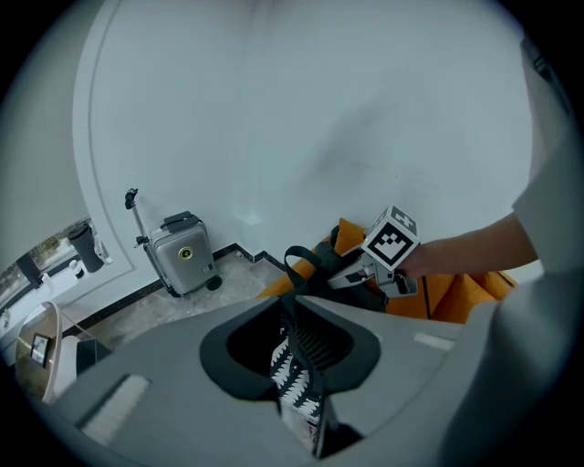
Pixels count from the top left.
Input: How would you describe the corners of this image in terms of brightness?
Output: The corners are dark, with heavy black vignetting from the wide-angle lens.
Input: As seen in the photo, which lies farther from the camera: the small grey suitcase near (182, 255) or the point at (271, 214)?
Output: point at (271, 214)
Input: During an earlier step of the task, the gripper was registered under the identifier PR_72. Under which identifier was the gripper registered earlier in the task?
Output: The gripper was registered under the identifier PR_72.
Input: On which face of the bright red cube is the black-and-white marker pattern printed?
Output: The cube is white, not red.
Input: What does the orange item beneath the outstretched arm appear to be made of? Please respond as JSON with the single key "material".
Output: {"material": "fabric"}
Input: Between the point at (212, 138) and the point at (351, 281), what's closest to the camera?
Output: point at (351, 281)
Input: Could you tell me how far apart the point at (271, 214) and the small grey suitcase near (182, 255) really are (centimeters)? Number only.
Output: 68.8
